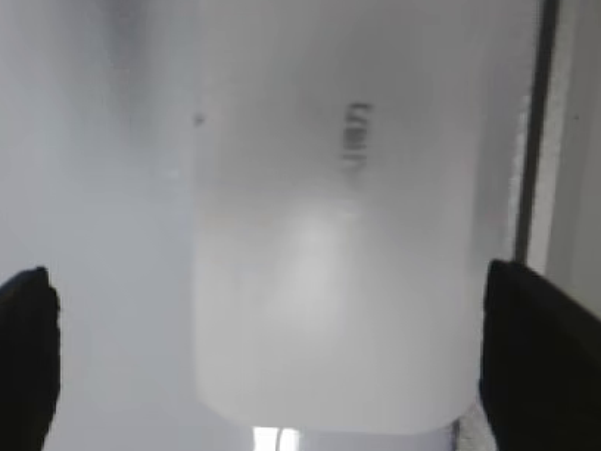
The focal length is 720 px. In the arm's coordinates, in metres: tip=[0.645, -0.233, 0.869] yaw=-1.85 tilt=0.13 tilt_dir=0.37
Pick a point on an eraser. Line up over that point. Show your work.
Eraser: at (361, 133)
Going straight down, the gripper lands at: (279, 222)
Offset right in the picture ≈ 0.017 m
Offset up in the picture ≈ 0.020 m
Picture right, in the arm's axes = (cos(yaw), sin(yaw)) = (cos(-1.85), sin(-1.85)) = (-0.276, -0.961)
Picture up, in the arm's axes = (-sin(yaw), cos(yaw)) = (0.961, -0.276)
Move = offset right * picture right + offset up * picture up = 0.017 * (-0.276, -0.961) + 0.020 * (0.961, -0.276) = (0.015, -0.022) m
New position = tip + move = (0.645, -0.233) + (0.015, -0.022) = (0.660, -0.255) m
Length of the move = sqrt(0.015^2 + (-0.022)^2) = 0.027 m
Lined up before the move (within 0.02 m)? 0.027 >= 0.02, so no
